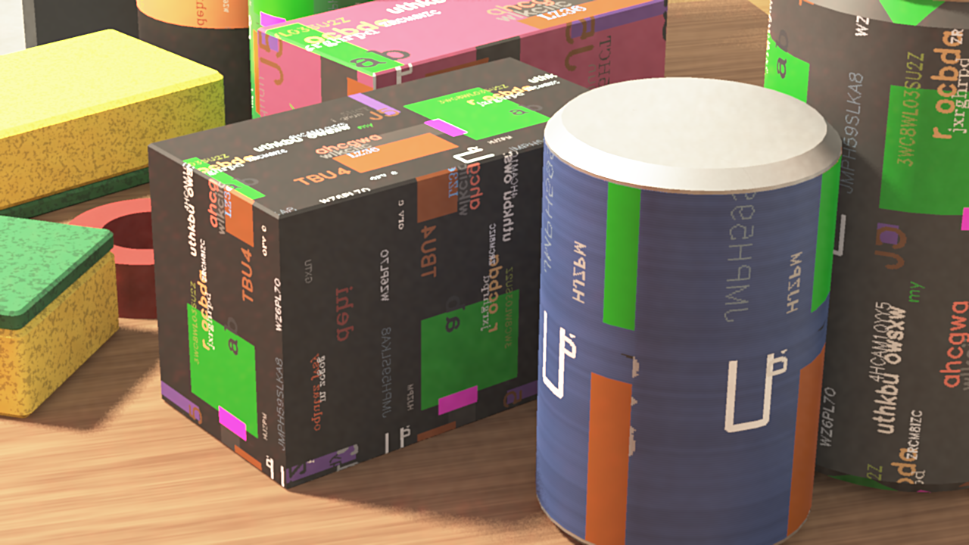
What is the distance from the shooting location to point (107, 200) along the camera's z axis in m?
0.767

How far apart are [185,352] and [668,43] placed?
39.6 centimetres

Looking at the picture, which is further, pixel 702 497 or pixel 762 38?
pixel 762 38

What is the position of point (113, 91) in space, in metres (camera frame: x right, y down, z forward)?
(-0.135, -0.066, 0.771)

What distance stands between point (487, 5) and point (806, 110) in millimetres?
216

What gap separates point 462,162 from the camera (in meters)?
0.582

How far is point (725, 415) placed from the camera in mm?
523

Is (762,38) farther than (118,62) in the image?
Yes

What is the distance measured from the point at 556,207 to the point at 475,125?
9.1 centimetres

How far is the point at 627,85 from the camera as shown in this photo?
0.553 m

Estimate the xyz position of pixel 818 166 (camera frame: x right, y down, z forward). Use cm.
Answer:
(8.0, -2.5, 51.1)

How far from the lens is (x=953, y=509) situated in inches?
22.60

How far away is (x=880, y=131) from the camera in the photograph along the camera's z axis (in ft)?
1.766

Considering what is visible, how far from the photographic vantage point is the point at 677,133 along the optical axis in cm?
52.1

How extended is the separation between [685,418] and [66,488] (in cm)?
17.4

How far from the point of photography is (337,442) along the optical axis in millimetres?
584

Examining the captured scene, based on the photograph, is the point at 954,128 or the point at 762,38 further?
the point at 762,38
